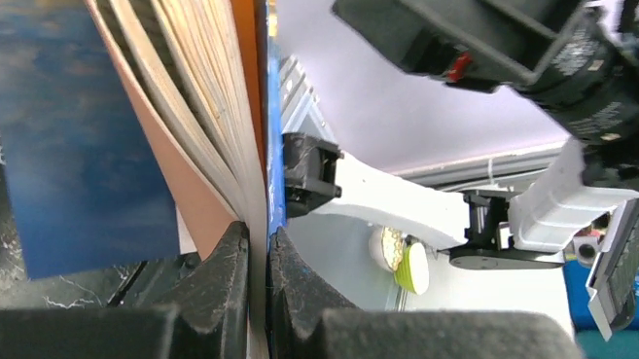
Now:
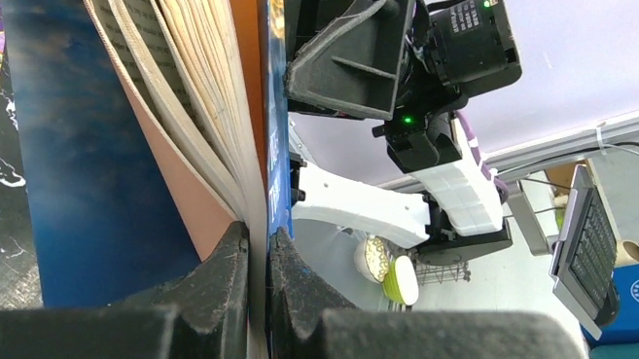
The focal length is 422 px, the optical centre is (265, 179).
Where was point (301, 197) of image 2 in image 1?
[337, 194]
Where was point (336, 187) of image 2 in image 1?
[374, 183]
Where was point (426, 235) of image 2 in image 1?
[464, 240]
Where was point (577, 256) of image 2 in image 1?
[617, 268]
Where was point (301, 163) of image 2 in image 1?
[339, 155]
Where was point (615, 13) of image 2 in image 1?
out of view
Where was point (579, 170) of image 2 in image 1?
hidden
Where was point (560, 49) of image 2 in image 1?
hidden
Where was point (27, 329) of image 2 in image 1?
on the gripper
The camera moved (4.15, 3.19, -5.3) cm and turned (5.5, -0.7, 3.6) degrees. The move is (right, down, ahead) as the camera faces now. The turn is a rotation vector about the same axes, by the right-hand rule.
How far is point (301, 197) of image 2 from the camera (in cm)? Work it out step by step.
Match in image 1: (337, 194)
Lens distortion: small
Without the rotation = (337, 194) rotated by (-5.5, 0.7, -3.6) degrees = (345, 230)
Shift in x = 345 - 301 = 44 px
Pixels from centre = 345 - 265 = 80 px
Depth = (focal length * move right - pixels from centre * move ahead) / shift = (422 * 4.15 - 80 * (-5.3)) / 44 = (1751.3 - (-424)) / 44 = 2175.3 / 44 = 49.4 cm
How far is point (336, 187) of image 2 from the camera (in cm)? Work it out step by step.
Match in image 1: (374, 183)
Lens distortion: small
Without the rotation = (374, 183) rotated by (-5.5, 0.7, -3.6) degrees = (381, 217)
Shift in x = 381 - 336 = 45 px
Pixels from centre = 381 - 265 = 116 px
Depth = (focal length * move right - pixels from centre * move ahead) / shift = (422 * 4.15 - 116 * (-5.3)) / 45 = (1751.3 - (-614.8)) / 45 = 2366.1 / 45 = 52.6 cm
